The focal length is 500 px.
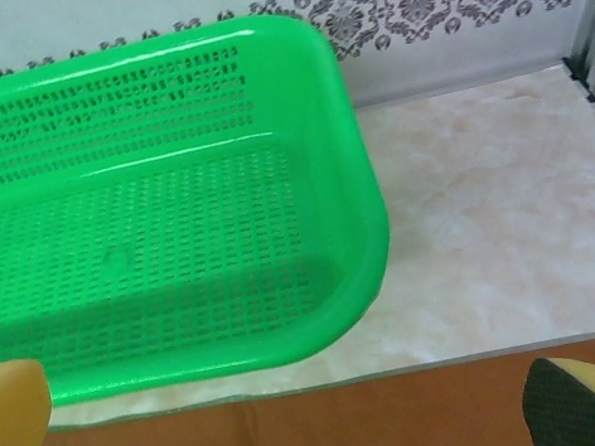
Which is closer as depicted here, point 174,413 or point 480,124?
point 174,413

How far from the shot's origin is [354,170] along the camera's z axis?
263 millimetres

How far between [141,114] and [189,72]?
55 millimetres

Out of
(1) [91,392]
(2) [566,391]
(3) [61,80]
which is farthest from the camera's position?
(3) [61,80]

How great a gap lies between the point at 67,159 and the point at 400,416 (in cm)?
32.9

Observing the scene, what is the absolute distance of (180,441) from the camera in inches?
11.63

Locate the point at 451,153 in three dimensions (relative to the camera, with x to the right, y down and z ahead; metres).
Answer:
(0.120, -0.055, 0.385)

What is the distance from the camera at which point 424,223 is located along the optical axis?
0.353 m

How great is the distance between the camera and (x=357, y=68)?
0.425 meters

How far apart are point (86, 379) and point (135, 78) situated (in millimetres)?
241

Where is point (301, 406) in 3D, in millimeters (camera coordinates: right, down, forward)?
(2, 107, 296)

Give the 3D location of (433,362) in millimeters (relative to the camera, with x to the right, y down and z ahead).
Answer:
(80, 82, 299)

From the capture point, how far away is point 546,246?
1.074 ft

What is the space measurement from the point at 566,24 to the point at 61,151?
1.465 ft

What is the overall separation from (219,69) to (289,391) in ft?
0.786

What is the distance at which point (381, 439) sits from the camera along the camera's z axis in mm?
279

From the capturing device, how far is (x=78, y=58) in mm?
370

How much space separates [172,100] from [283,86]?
0.091 metres

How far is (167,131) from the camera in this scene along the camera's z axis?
41.1cm

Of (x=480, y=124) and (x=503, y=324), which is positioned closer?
(x=503, y=324)

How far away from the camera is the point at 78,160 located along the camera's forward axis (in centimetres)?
41.8

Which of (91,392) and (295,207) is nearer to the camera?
(91,392)

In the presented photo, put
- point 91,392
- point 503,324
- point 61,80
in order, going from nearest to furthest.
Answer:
point 91,392 → point 503,324 → point 61,80
